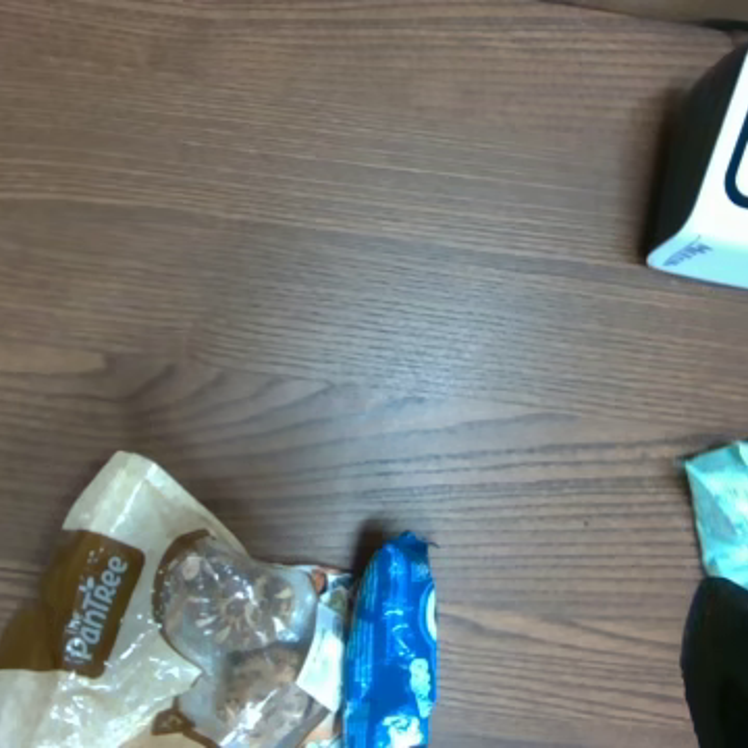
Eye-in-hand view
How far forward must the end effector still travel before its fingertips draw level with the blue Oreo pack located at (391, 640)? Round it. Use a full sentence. Along the tool axis, the blue Oreo pack located at (391, 640) sits beyond the tool tip by 18 cm.
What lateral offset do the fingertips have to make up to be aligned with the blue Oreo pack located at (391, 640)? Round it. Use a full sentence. Taken left-right from the claw, the blue Oreo pack located at (391, 640) is located 4 cm right.
